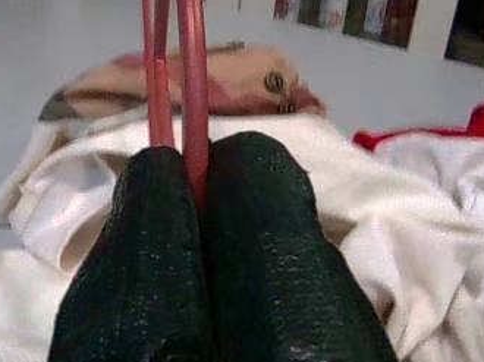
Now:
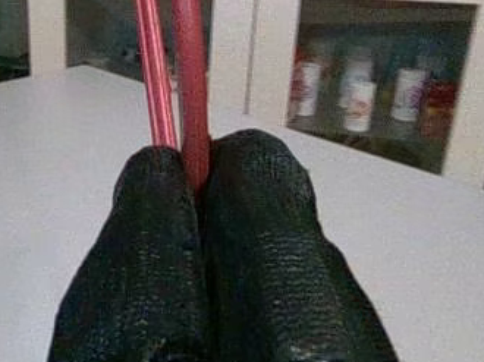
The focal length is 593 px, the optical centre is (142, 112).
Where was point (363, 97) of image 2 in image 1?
[337, 9]
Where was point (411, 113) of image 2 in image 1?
[378, 25]
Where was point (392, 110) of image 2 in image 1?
[363, 24]
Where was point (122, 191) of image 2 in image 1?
on the gripper
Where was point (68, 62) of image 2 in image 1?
out of view
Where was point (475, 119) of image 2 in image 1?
[431, 25]
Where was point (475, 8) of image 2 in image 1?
out of view
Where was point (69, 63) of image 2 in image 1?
out of view
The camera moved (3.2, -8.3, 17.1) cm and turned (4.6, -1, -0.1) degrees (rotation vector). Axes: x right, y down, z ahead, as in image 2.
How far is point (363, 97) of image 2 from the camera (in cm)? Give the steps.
In image 1: (337, 9)
Lens distortion: small
Corrected for the turn = (337, 9) rotated by (-4.6, 1, 0.1) degrees = (347, 57)
Shift in y = 57 − 97 = -40 px
Pixels from centre = 57 − 112 = -55 px
Depth = (focal length × move down − pixels from centre × move ahead) / shift = (593 × (-8.3) − (-55) × 17.1) / (-40) = (-4921.9 − (-940.5)) / (-40) = -3981.4 / (-40) = 99.5 cm
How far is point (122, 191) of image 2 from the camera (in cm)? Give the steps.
In image 1: it moves with the camera, so can't triangulate
Depth by eye ≈ 8.5 cm
